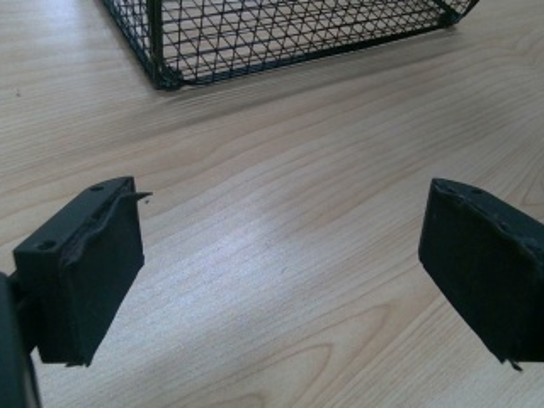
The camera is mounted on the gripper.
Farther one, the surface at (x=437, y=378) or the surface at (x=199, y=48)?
surface at (x=199, y=48)
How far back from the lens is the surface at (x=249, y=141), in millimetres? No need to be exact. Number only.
231
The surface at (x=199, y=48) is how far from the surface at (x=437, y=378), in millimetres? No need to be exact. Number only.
253
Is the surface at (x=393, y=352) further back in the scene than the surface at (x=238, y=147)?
no
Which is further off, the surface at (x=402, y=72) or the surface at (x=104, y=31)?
surface at (x=402, y=72)
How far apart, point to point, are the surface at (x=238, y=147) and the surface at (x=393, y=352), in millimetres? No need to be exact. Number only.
141
